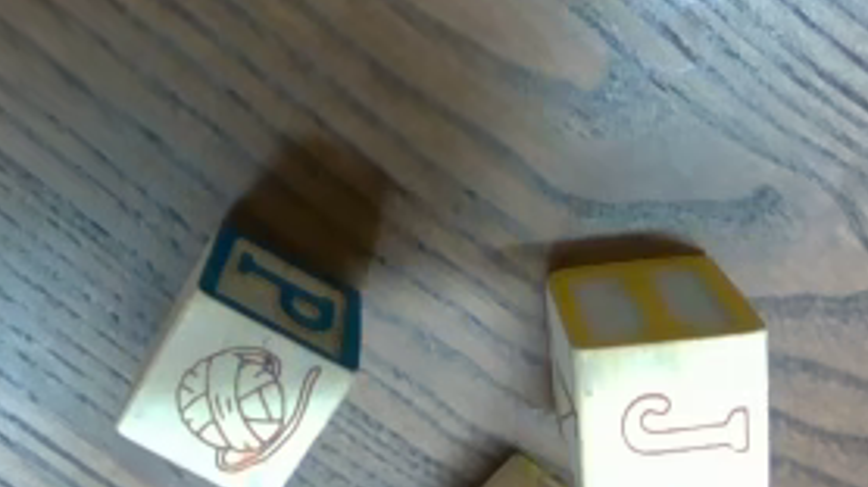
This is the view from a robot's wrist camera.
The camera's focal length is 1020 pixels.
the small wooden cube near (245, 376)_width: 1.2 inches
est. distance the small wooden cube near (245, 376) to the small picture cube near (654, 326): 2.6 inches
